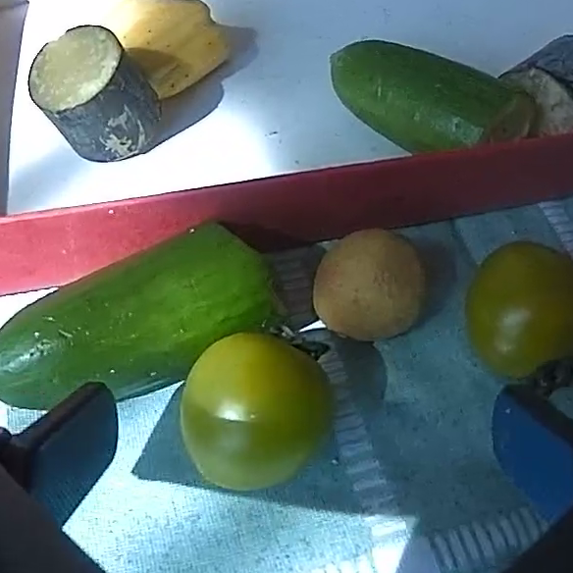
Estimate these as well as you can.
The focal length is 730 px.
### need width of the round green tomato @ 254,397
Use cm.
Maybe 3.3 cm.

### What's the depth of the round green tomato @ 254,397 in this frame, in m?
Somewhere near 0.151 m.

